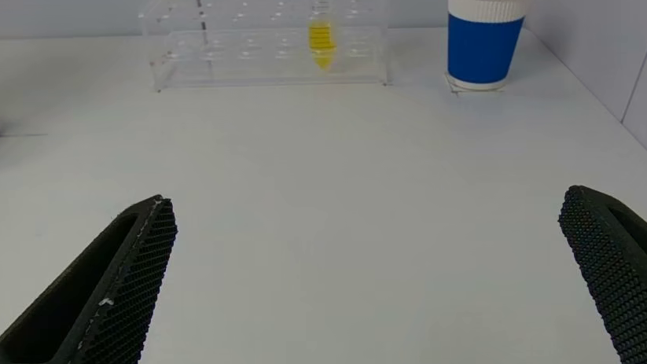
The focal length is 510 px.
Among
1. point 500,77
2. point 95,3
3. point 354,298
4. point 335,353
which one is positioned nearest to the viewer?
point 335,353

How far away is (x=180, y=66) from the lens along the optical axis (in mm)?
539

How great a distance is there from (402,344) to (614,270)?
6.82 inches

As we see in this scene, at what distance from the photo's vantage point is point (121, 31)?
2.238 ft

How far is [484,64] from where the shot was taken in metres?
0.489

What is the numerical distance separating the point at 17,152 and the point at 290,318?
0.998 ft

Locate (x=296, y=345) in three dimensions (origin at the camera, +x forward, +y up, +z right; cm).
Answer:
(25.9, -8.5, -1.4)

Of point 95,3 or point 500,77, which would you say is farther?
point 95,3

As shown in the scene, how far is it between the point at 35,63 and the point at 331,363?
21.44 inches

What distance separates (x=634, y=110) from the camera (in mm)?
431

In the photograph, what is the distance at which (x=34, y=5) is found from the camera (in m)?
0.663

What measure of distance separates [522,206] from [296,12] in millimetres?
421

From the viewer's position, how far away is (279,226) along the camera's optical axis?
1.123 feet

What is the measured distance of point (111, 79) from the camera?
1.842ft

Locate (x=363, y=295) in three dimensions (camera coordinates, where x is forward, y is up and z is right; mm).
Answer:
(286, -65, 23)

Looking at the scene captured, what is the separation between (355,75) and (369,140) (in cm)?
12.6

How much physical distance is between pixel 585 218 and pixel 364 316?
0.178 meters

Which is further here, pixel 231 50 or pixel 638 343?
pixel 231 50

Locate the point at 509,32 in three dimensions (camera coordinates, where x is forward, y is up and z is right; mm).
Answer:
(472, 134, 167)

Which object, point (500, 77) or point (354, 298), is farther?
point (500, 77)

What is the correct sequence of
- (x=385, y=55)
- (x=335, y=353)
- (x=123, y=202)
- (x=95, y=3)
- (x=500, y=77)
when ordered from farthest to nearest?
(x=95, y=3), (x=385, y=55), (x=500, y=77), (x=123, y=202), (x=335, y=353)

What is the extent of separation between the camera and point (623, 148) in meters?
0.415

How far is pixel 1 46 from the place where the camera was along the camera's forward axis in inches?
25.99
